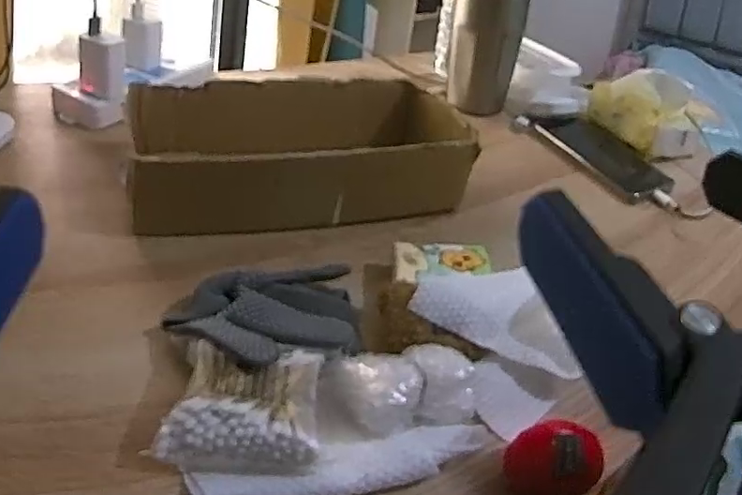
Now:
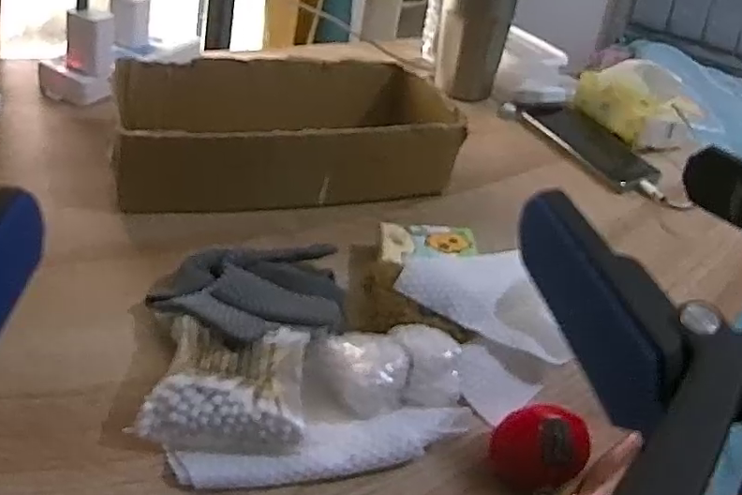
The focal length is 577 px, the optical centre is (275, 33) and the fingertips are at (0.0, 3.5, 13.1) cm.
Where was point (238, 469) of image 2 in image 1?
[253, 489]
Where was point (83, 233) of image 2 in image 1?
[99, 257]
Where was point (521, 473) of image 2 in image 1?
[534, 487]
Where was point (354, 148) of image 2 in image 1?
[367, 167]
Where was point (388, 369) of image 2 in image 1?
[402, 389]
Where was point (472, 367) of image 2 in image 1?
[486, 383]
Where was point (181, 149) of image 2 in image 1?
[194, 172]
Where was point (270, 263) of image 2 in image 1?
[284, 285]
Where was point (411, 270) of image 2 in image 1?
[425, 289]
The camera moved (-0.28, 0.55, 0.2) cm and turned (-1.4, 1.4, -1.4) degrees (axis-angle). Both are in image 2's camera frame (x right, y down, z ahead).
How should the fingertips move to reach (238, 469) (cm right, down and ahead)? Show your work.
In image 1: (253, 489)
Lens distortion: too large to triangulate
Depth by eye: about 19.2 cm
Right of the camera: about -1.6 cm
Down from the camera: about 18.4 cm
From the fingertips = (right, down, depth) - fingertips = (-1.6, 18.4, 19.2) - (0.0, 3.5, 13.1) = (-1.6, 14.9, 6.1) cm
Would closing now pinch that exact spot? no
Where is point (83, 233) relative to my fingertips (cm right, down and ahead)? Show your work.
In image 1: (99, 257)
Lens distortion: too large to triangulate
Depth by eye: about 34.6 cm
Right of the camera: about -12.6 cm
Down from the camera: about 13.1 cm
From the fingertips = (right, down, depth) - fingertips = (-12.6, 13.1, 34.6) - (0.0, 3.5, 13.1) = (-12.6, 9.6, 21.5) cm
Would closing now pinch that exact spot? no
